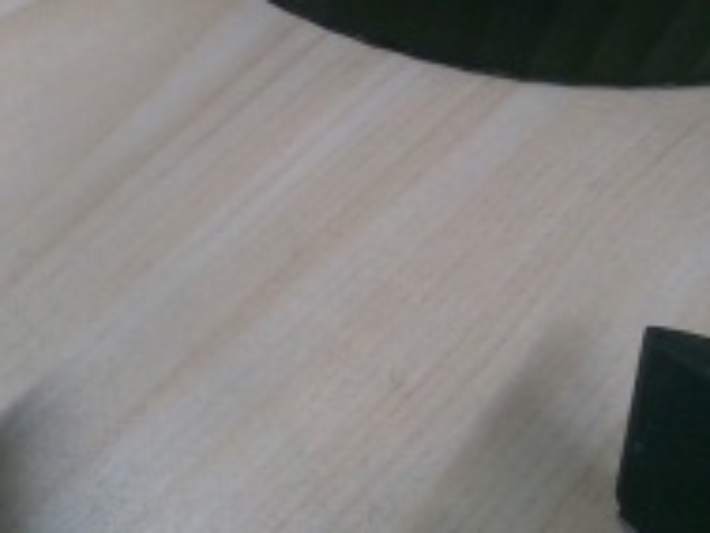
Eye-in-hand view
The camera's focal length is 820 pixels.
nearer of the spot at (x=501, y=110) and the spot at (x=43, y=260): the spot at (x=43, y=260)
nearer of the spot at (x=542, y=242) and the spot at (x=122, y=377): the spot at (x=122, y=377)
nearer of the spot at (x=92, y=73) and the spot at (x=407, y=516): the spot at (x=407, y=516)
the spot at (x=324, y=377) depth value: 115mm
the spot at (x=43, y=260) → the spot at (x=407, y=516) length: 64mm
